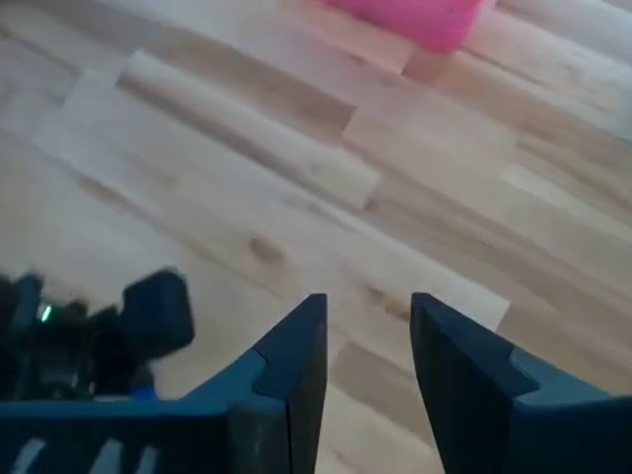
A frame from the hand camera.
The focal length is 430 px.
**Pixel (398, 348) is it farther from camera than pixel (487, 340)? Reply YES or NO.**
YES

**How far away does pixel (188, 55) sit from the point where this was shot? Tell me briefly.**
Its depth is about 42.4cm.

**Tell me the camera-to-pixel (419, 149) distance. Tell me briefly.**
37.0cm or so.

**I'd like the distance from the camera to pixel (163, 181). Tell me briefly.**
41.0cm.

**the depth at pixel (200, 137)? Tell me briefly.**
Close to 40.9cm.

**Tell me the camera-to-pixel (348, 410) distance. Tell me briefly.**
Around 35.1cm.

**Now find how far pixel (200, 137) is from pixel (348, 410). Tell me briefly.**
approx 27.9cm

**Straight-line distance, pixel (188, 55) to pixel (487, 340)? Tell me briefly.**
Around 42.8cm, point to point.

